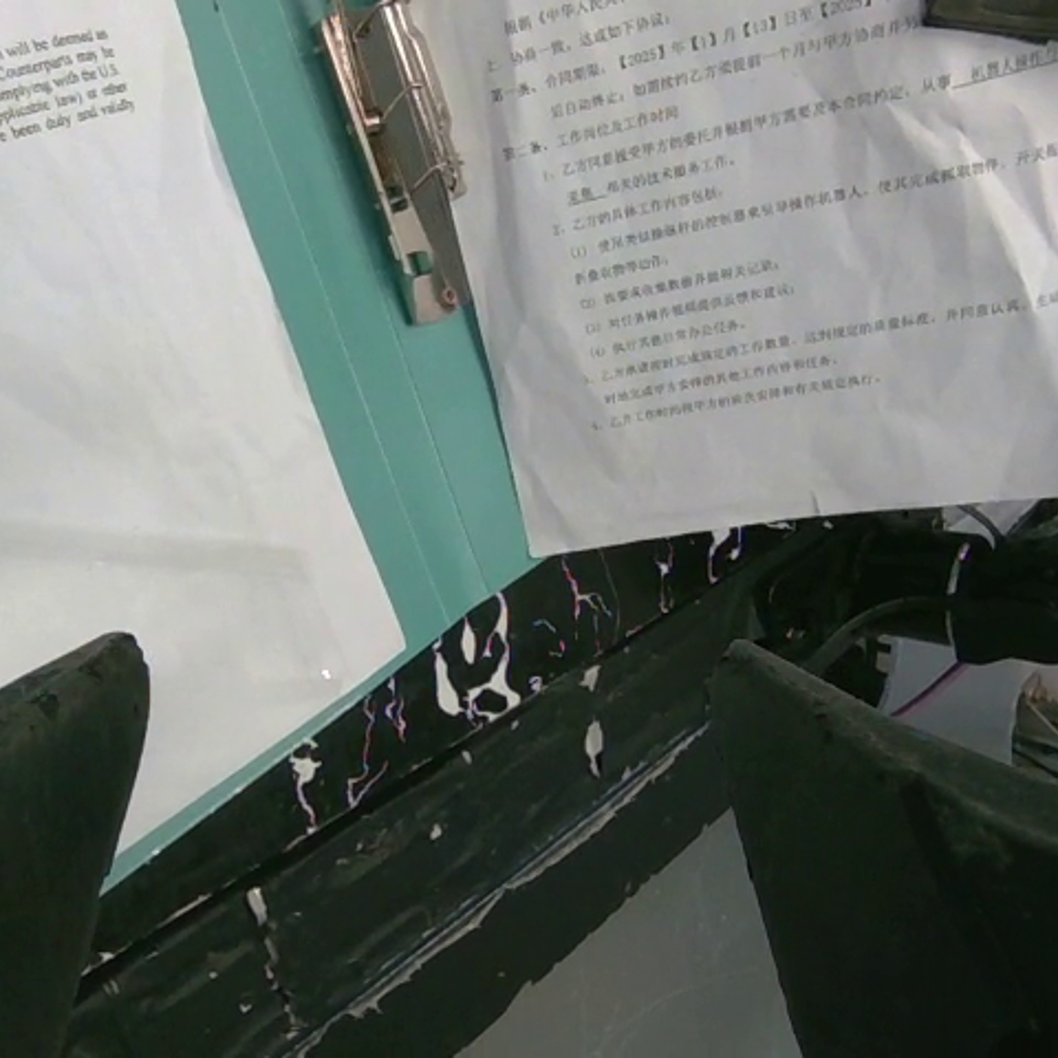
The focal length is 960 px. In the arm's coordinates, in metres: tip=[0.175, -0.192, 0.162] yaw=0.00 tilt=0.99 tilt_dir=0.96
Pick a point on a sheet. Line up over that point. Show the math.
Sheet: at (805, 241)
Spot straight below the gripper: (73, 552)
Gap right in the picture ~ 0.196 m
Gap up in the picture ~ 0.094 m
Picture right, in the arm's axes = (cos(yaw), sin(yaw)) = (cos(0.00), sin(0.00)) = (1.000, 0.000)
Picture up, in the arm's axes = (-sin(yaw), cos(yaw)) = (0.000, 1.000)
Move = gap right * picture right + gap up * picture up = 0.196 * (1.000, 0.000) + 0.094 * (0.000, 1.000) = (0.196, 0.094) m
Goal = tip + move = (0.175, -0.192) + (0.196, 0.094) = (0.371, -0.098) m
Length of the move = sqrt(0.196**2 + 0.094**2) = 0.217 m
Already lined up (within 0.02 m)? 0.217 >= 0.02, so no
